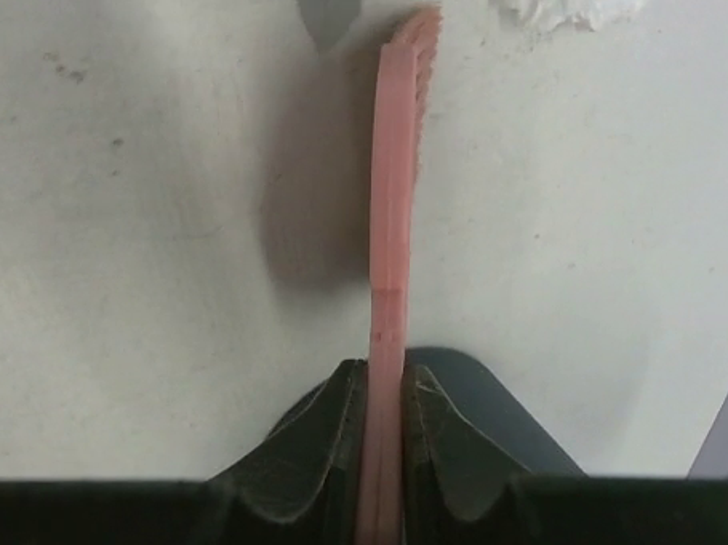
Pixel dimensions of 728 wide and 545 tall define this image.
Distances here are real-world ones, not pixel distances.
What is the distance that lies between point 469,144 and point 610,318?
0.185 meters

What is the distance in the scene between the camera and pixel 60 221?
8.62 inches

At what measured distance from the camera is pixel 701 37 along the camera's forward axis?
0.945 ft

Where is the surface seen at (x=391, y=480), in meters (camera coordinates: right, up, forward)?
(0.005, -0.037, 0.111)

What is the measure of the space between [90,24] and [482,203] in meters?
0.174

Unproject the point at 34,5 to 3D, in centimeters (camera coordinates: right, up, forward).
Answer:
(-9.2, 7.5, 18.2)

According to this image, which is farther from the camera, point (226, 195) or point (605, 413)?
point (605, 413)

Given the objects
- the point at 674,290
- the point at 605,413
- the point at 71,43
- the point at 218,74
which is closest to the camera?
the point at 71,43

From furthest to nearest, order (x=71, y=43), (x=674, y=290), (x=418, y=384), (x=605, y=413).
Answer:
(x=605, y=413) → (x=674, y=290) → (x=71, y=43) → (x=418, y=384)

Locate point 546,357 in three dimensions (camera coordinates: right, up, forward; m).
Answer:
(0.114, -0.053, 0.387)

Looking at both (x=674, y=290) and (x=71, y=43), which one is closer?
(x=71, y=43)

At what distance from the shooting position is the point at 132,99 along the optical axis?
20.6cm

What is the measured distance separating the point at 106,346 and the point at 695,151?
307 millimetres

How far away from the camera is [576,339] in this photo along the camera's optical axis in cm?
39.0

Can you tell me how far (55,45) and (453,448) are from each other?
6.70 inches

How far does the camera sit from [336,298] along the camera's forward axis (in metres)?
0.289

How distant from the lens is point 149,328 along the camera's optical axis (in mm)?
258

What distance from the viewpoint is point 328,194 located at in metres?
0.256

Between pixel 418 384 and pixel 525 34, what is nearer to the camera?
pixel 418 384

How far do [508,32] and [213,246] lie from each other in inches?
5.58

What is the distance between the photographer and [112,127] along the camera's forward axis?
0.209m

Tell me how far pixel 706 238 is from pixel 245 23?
31.4cm

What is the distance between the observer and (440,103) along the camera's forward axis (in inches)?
9.93
